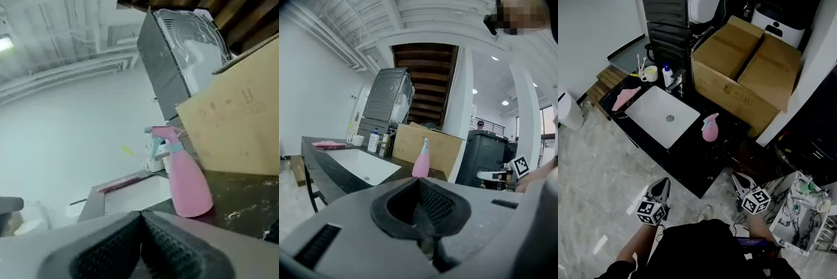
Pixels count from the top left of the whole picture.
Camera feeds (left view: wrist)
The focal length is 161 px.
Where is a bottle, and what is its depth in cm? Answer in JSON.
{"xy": [188, 179], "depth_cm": 30.5}
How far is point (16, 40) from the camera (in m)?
1.59
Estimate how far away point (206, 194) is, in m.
0.30
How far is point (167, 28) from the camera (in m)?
1.07
